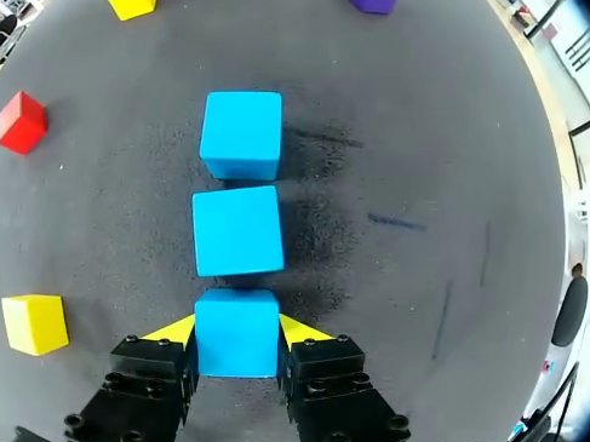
Tell me how far into the scene the spot at pixel column 217, row 185 sits, measured from the camera.
[A] 0.016 m
[B] 0.116 m
[C] 0.060 m
[D] 0.031 m
B
What's farther from the viewpoint: the spot at pixel column 212, row 414 or the spot at pixel column 239, row 64?
[A] the spot at pixel column 239, row 64
[B] the spot at pixel column 212, row 414
A
Estimate depth: the spot at pixel column 252, row 72.
[A] 0.268 m
[B] 0.126 m
B
Now find how far the spot at pixel column 239, row 64 is from the spot at pixel column 217, row 185.
[A] 0.075 m
[B] 0.158 m
A
The spot at pixel column 370, row 247 — depth?
[A] 0.225 m
[B] 0.794 m
[C] 0.120 m
[D] 0.423 m
C
Let me know the depth of the spot at pixel column 35, row 245.
[A] 0.097 m
[B] 0.051 m
A
